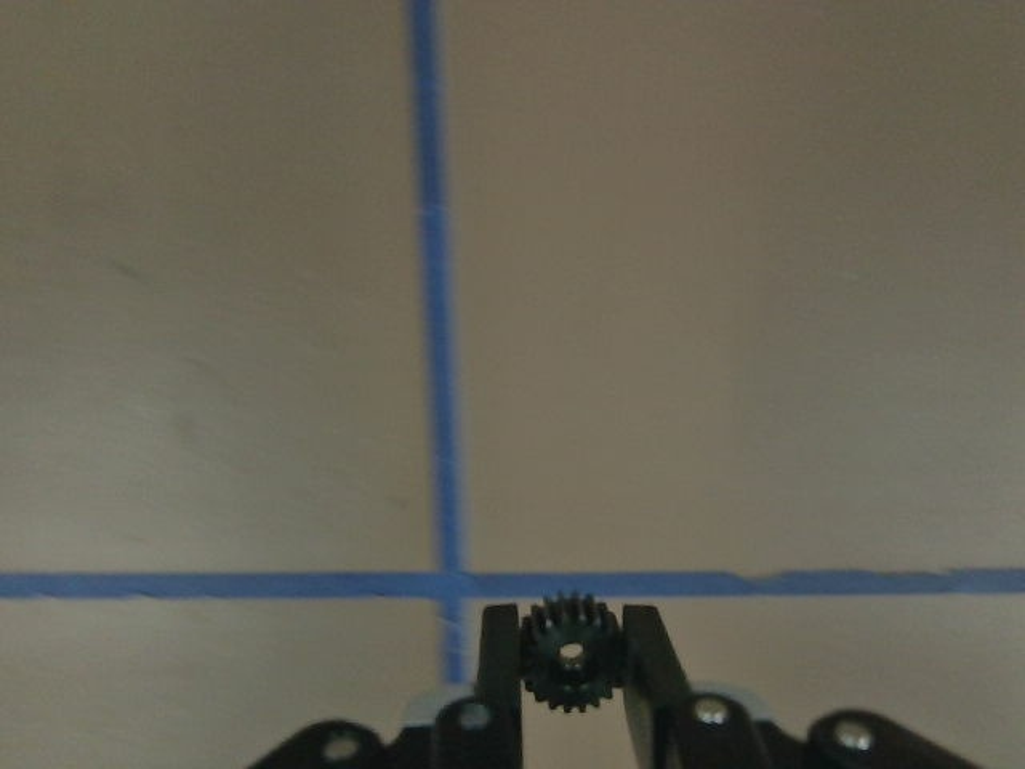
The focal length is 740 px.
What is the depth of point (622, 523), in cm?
27.9
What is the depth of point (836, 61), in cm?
25.8
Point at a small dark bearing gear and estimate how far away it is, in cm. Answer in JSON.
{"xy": [570, 644], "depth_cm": 15.1}
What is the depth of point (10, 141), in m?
0.257
